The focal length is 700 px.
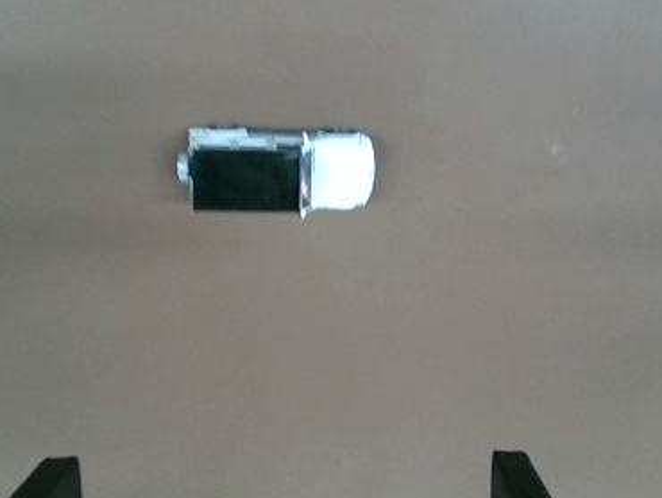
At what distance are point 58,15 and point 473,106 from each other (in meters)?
0.289

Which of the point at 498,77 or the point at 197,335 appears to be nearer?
the point at 498,77

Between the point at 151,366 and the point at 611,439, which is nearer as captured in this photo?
the point at 151,366

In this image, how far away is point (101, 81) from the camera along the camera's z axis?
46.6 centimetres

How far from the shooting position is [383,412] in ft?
1.882

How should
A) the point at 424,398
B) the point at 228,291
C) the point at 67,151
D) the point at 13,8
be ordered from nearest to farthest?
the point at 13,8, the point at 67,151, the point at 228,291, the point at 424,398

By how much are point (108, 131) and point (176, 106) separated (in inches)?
2.00

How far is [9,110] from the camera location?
0.469 metres

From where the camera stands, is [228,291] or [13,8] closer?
[13,8]

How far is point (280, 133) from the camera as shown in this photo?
0.485 m

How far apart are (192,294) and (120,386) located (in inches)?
3.83

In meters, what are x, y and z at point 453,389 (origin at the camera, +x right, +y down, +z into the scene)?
(0.099, 0.113, 0.570)

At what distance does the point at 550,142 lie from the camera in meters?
0.500

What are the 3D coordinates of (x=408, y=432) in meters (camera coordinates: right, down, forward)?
(0.064, 0.151, 0.582)

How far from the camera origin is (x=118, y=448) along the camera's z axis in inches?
22.49

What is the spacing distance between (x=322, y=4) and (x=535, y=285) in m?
0.267

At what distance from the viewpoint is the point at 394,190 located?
507 millimetres

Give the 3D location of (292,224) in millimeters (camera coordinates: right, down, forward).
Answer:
(-28, -18, 512)

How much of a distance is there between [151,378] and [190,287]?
0.085 meters

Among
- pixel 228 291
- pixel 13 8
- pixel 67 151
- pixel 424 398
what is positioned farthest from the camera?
pixel 424 398

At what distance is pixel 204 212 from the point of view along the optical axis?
504mm

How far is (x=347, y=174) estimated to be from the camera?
18.78 inches

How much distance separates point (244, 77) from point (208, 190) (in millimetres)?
84
